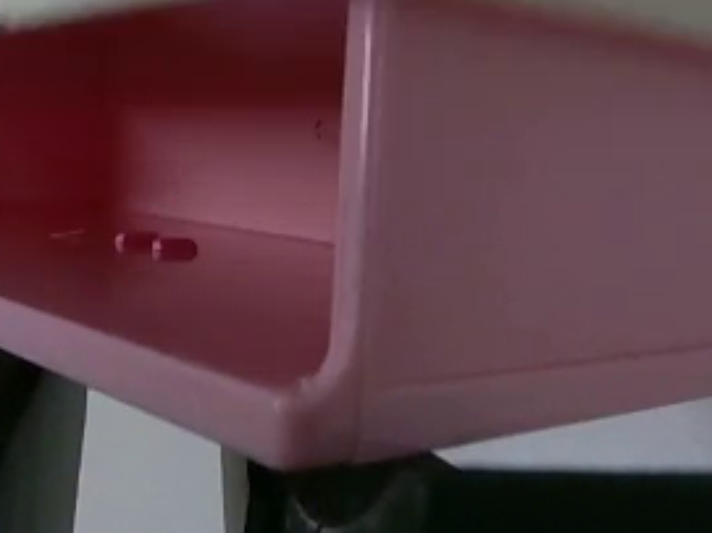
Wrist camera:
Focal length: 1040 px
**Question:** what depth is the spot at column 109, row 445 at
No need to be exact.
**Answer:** 37 cm

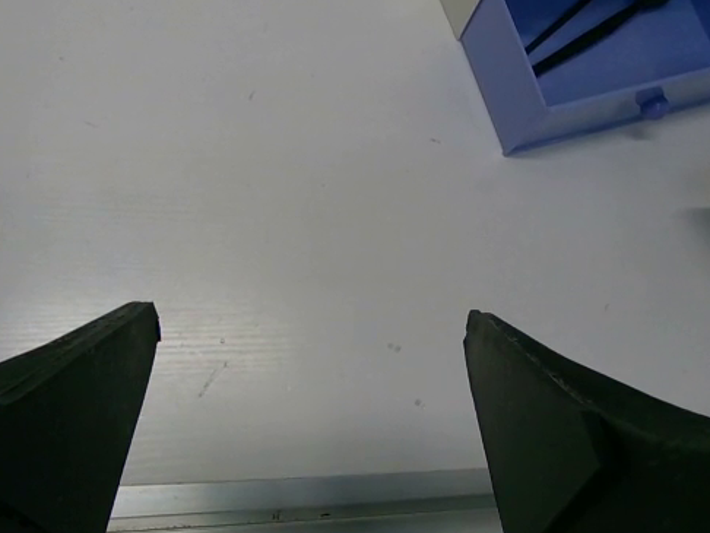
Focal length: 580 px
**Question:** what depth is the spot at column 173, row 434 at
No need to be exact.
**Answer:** 36 cm

